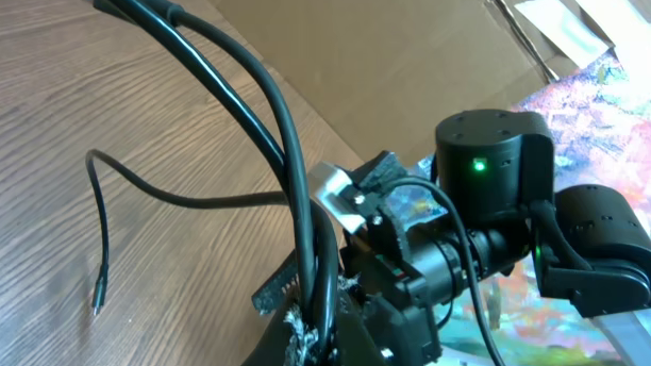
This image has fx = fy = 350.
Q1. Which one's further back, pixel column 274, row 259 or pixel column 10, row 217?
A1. pixel column 274, row 259

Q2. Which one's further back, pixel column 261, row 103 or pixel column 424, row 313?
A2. pixel column 261, row 103

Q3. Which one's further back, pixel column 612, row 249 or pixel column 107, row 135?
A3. pixel column 107, row 135

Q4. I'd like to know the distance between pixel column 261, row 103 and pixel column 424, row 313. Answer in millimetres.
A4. around 613 mm

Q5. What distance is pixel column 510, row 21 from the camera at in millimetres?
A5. around 641 mm

